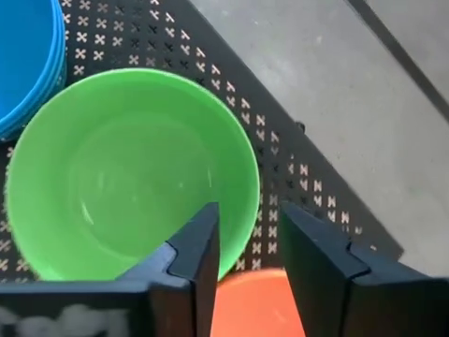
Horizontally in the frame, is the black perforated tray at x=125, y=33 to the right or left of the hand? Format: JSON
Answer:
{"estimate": "left"}
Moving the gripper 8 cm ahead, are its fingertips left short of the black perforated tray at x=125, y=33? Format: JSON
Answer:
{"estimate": true}
